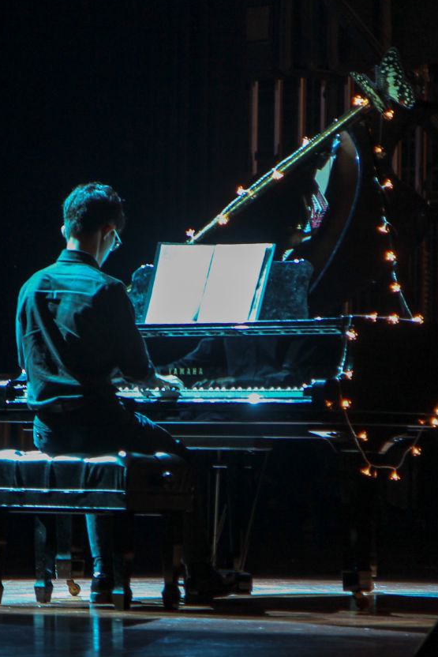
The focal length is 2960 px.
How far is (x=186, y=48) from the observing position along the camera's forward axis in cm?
1647

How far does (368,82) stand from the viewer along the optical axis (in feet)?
36.4

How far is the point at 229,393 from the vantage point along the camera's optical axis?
9.93m

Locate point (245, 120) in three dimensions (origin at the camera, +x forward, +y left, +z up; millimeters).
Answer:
(16600, -146, 1167)

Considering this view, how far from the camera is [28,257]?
16094 mm

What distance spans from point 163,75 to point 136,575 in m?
4.30

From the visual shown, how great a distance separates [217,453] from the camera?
10851 millimetres

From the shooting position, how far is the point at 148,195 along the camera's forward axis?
52.6 ft

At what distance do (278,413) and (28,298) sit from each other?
2.98 feet

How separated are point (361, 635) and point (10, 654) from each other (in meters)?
1.55

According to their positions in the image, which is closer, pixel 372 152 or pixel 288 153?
pixel 372 152

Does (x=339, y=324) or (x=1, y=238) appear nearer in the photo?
(x=339, y=324)

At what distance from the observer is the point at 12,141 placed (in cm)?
1633

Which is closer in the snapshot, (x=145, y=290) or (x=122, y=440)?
(x=122, y=440)

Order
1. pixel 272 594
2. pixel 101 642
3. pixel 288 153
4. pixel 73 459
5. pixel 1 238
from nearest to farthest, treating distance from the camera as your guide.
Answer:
pixel 101 642 < pixel 73 459 < pixel 272 594 < pixel 1 238 < pixel 288 153

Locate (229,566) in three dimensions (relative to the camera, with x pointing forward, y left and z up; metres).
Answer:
(10.93, -0.04, -0.88)

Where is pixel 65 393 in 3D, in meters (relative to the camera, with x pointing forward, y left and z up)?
(9.25, 0.48, -0.20)

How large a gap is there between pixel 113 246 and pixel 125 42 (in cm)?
671

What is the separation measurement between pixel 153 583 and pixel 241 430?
219 cm

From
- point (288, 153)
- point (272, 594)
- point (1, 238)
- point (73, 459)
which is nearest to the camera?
point (73, 459)

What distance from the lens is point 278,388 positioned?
997cm

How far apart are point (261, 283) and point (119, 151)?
591 centimetres

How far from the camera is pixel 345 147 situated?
10.8 meters
